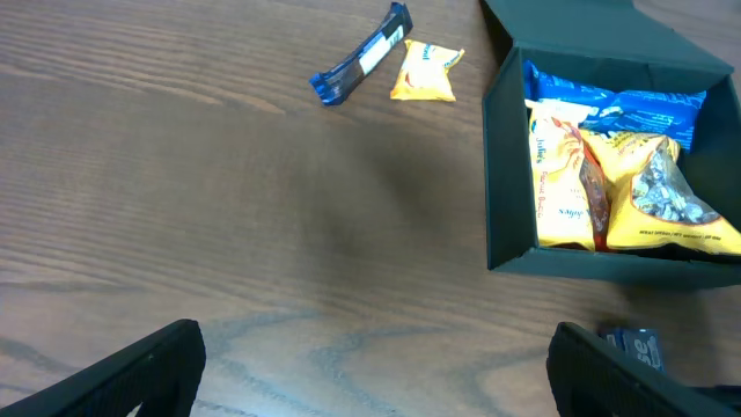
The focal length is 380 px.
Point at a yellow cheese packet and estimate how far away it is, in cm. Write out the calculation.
Position in the image: (423, 85)
Edges: (422, 98), (432, 45)
Size in the image = √((432 - 422)² + (98 - 45)²) = 54 px
Physical size ≈ 5.5 cm
Distance from the camera = focal length · physical size / size in the image = 380 · 5.5 / 54 = 38.7 cm
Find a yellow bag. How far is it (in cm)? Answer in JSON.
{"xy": [662, 216], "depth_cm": 30.0}
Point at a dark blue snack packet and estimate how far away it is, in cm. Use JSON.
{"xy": [332, 82], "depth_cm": 35.4}
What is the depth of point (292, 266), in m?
0.317
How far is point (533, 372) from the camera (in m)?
0.304
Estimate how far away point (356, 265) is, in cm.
32.2
